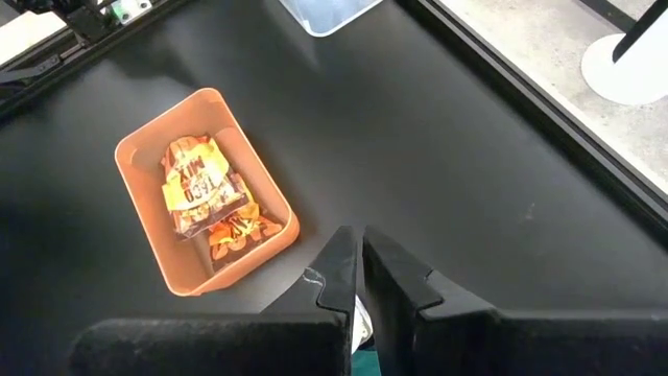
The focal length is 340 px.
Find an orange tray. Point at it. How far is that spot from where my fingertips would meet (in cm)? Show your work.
Where the fingertips would meet: at (365, 244), depth ≈ 10.9 cm
Orange tray: at (200, 115), depth ≈ 38.0 cm
Forward = object depth - fingertip depth = 38.0 - 10.9 = 27.1 cm
Right of the fingertips ≈ -15.8 cm
Down from the fingertips ≈ -9.8 cm
Distance = √(forward² + right² + down²) = √(27.1² + (-15.8)² + (-9.8)²) = 32.9 cm
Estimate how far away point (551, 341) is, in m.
0.035
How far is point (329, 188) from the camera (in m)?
0.371
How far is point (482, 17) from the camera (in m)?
1.421
